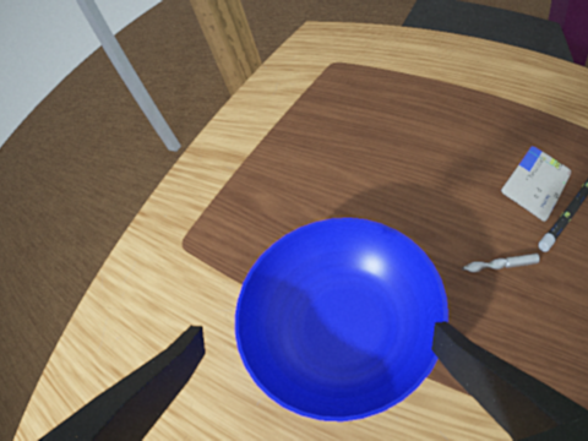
[request] Tell me the distance from the viewpoint to the card at (537, 183).
[reply] About 0.27 meters
[request] Tell me the distance from the viewpoint to the pencil at (569, 213).
[reply] About 0.23 meters
[request] Tell me the distance from the viewpoint to the spot at pixel (287, 99).
[reply] About 0.43 meters
[request] Tell me the distance from the viewpoint to the spot at pixel (83, 208).
[reply] About 1.58 meters
